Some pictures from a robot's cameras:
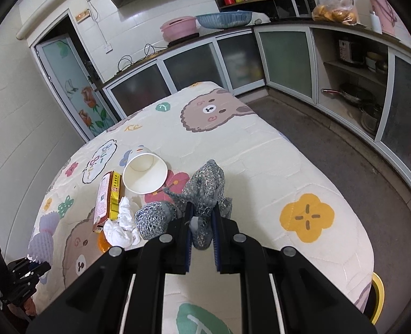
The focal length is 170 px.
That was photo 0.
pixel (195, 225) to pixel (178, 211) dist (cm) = 2
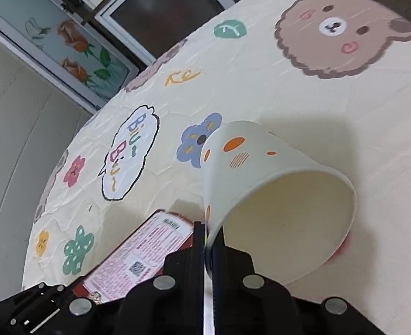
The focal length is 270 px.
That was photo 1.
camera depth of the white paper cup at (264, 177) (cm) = 10
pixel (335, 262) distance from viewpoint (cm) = 17
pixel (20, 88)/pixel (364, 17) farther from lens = pixel (20, 88)
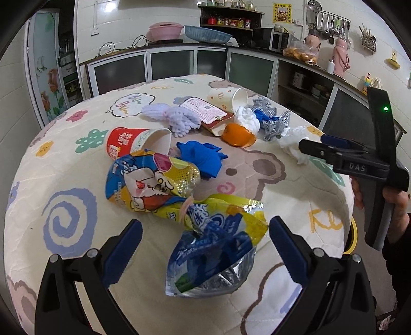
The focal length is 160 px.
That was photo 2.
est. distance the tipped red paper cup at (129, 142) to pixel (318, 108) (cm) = 181
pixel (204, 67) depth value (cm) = 139
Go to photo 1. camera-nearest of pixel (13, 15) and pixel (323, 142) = pixel (323, 142)
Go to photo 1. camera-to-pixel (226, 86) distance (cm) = 37
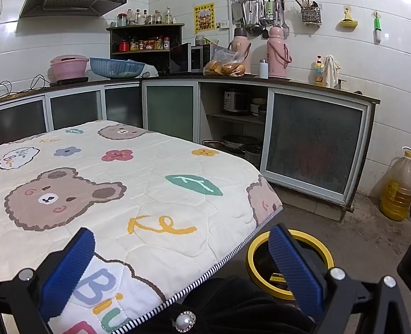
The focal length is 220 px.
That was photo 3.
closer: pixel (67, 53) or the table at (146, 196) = table at (146, 196)
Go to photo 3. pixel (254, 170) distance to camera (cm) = 51
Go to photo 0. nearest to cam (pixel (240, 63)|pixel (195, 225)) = pixel (195, 225)
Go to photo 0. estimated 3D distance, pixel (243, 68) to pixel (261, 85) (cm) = 26
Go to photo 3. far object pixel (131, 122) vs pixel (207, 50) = pixel (131, 122)
